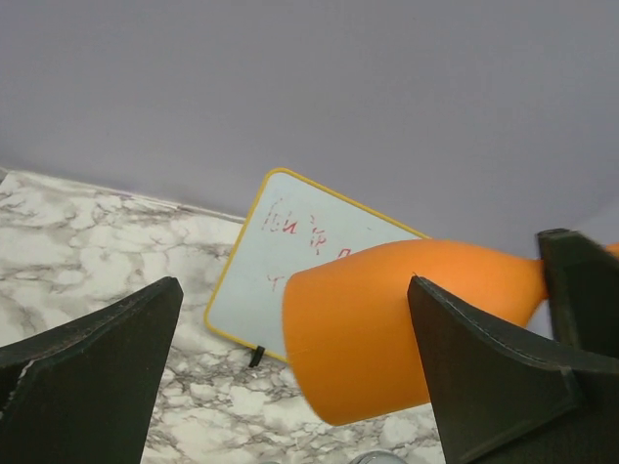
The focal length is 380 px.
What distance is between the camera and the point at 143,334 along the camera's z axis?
4.56 inches

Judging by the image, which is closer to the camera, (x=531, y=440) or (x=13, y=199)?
(x=531, y=440)

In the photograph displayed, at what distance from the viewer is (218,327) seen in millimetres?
601

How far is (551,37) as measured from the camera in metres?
0.517

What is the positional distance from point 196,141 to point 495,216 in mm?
633

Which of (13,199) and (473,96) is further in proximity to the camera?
(13,199)

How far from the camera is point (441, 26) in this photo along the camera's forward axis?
50.2 cm

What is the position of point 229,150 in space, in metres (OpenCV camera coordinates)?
(-0.138, -0.140, 0.665)

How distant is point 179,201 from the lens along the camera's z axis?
0.760 meters

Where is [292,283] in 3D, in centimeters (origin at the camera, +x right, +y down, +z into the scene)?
(-0.8, 2.5, 18.7)

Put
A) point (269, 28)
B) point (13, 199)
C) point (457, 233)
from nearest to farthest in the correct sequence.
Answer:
point (269, 28)
point (13, 199)
point (457, 233)

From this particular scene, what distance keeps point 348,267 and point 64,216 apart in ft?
2.118

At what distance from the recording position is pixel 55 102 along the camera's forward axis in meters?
0.581

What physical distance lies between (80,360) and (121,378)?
21 millimetres

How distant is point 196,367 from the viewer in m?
0.581

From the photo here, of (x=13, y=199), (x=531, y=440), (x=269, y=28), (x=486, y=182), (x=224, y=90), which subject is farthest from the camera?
(x=486, y=182)

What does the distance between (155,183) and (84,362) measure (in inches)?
27.07

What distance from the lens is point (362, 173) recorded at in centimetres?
71.5

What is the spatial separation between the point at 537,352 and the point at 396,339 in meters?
0.083

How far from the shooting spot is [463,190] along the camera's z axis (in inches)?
29.94

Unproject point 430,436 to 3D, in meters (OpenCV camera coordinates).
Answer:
(0.212, 0.357, 0.657)

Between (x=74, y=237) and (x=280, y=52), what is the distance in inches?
17.59

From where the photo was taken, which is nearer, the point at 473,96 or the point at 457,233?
the point at 473,96
